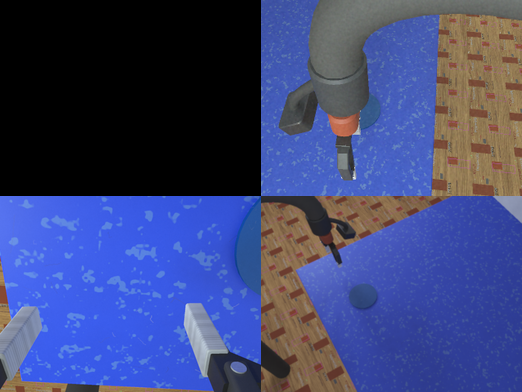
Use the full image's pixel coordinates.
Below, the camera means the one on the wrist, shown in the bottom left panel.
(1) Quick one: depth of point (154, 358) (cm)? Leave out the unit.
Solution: 22.9
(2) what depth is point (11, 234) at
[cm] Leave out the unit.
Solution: 17.6
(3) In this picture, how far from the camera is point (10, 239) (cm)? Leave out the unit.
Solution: 17.8
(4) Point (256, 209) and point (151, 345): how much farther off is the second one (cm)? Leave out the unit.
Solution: 5.7
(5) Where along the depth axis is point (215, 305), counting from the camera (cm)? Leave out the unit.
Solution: 20.4
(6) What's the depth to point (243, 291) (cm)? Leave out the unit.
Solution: 19.8
